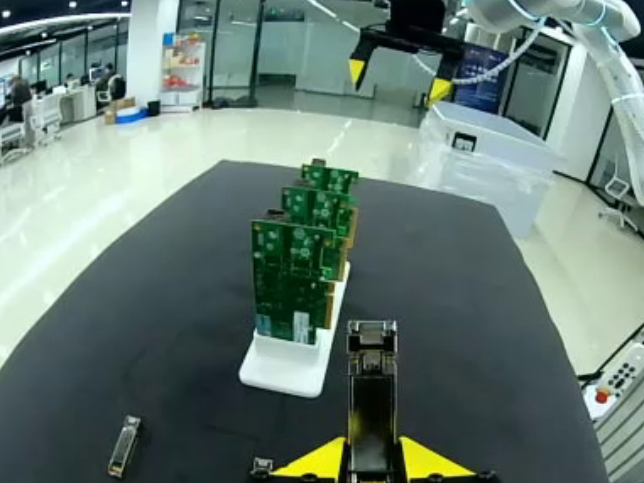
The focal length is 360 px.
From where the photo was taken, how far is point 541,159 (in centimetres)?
215.5

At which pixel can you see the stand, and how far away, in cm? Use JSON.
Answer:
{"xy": [281, 380], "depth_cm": 31.2}

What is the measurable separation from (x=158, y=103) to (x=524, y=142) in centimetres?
560.6

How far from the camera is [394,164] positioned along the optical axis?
357.8 centimetres

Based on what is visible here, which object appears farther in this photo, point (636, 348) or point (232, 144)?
point (232, 144)

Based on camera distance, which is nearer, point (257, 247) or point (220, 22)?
point (257, 247)

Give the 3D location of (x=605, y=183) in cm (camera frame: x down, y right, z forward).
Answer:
(-112.9, 419.4, 411.9)

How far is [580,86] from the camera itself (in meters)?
3.887

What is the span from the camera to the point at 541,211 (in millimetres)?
3197

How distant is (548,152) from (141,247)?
255.3 cm

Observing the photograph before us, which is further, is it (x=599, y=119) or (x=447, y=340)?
(x=599, y=119)

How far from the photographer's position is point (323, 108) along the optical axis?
5.354 metres

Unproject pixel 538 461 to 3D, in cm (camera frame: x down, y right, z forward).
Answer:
(19.8, 19.6, 23.5)

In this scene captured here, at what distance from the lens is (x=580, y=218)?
10.858ft

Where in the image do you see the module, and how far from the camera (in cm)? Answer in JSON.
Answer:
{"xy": [376, 387], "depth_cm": 11.3}

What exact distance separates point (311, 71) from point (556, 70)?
3839mm

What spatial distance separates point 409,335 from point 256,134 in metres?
4.195

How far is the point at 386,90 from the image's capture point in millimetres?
5180

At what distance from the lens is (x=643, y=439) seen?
386mm
